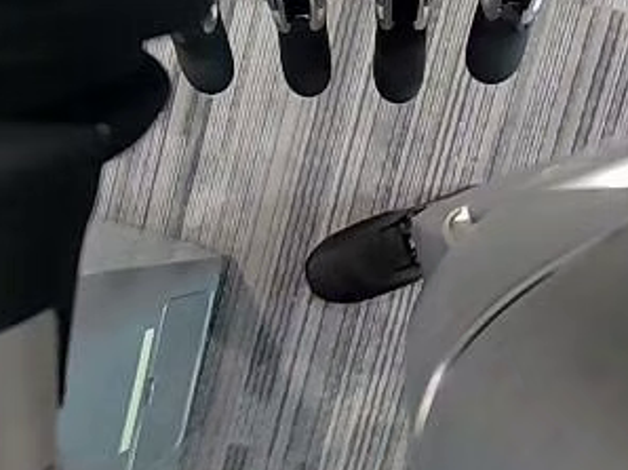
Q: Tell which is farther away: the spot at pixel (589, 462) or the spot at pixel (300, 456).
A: The spot at pixel (300, 456) is the farther one.
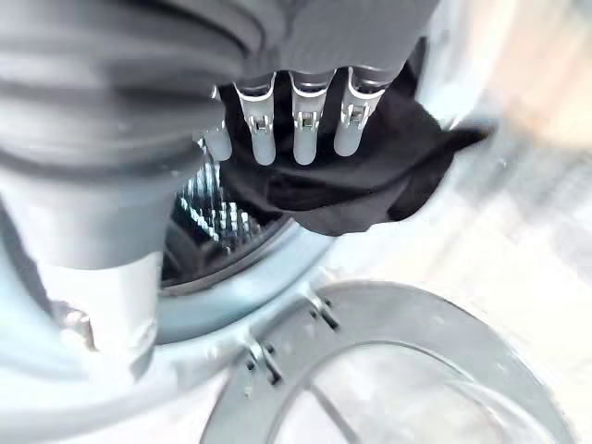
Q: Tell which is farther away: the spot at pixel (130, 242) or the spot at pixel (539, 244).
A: The spot at pixel (539, 244) is the farther one.
